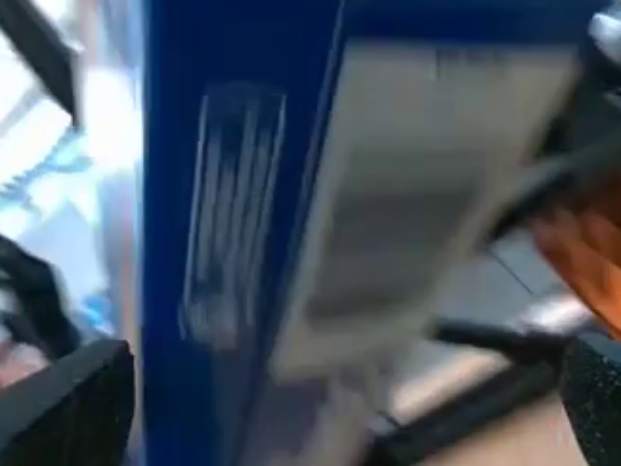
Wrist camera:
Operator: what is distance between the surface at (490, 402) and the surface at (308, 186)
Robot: 606mm.
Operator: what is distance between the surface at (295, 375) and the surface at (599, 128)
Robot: 440mm.
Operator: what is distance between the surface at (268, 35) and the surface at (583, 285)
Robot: 462mm.
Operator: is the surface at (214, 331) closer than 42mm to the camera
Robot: No.
